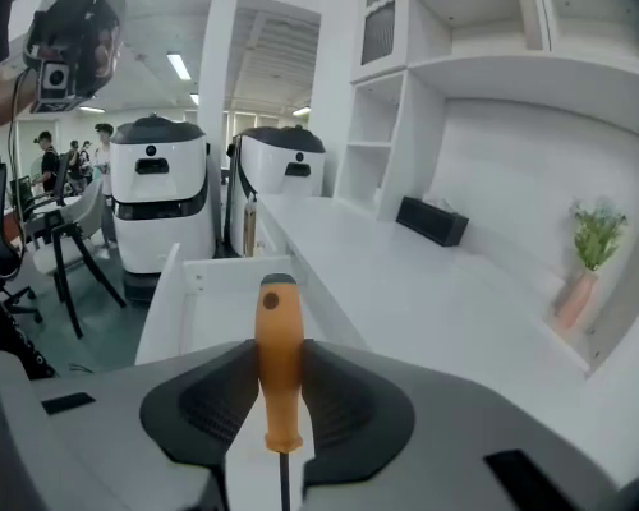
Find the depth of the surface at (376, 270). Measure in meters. 0.354 m
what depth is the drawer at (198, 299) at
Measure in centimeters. 35.1 cm
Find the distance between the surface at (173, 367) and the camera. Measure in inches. 2.4 in
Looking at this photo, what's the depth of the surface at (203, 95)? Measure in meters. 1.026 m
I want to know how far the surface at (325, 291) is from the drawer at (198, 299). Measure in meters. 0.271 m
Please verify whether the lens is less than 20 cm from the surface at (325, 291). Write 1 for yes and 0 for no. 0
